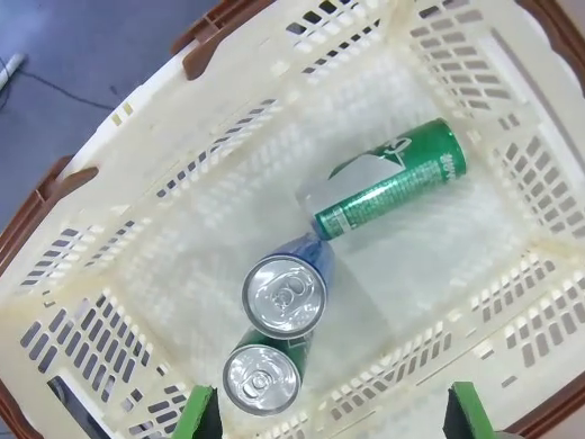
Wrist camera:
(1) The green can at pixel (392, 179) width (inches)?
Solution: approx. 1.8 in
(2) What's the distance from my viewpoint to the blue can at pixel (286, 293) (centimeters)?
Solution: approx. 24.0 cm
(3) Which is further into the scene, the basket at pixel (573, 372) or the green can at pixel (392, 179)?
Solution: the green can
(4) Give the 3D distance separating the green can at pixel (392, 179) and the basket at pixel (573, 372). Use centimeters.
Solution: approx. 18.8 cm
